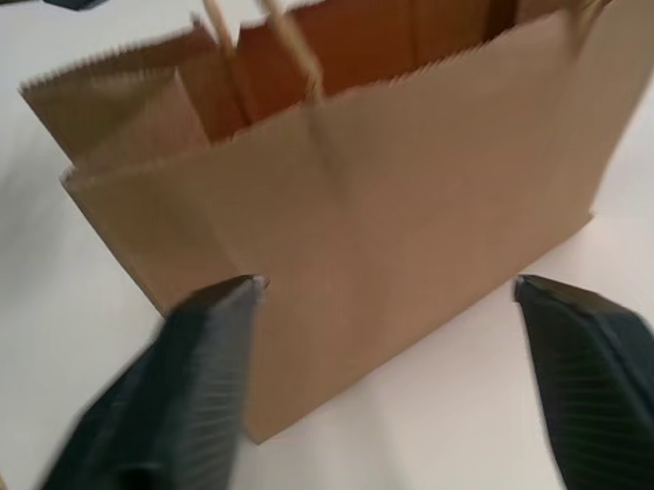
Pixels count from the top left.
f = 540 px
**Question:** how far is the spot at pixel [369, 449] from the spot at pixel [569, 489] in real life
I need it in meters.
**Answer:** 0.146 meters.

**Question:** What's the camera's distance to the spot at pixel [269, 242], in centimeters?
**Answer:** 14.7 centimeters.

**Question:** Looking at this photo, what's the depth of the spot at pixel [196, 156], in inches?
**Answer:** 4.7 inches.

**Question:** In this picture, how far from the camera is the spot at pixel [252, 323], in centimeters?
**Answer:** 10.5 centimeters.

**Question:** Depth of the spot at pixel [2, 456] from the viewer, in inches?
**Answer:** 9.9 inches.

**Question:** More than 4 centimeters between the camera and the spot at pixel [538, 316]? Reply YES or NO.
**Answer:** YES.

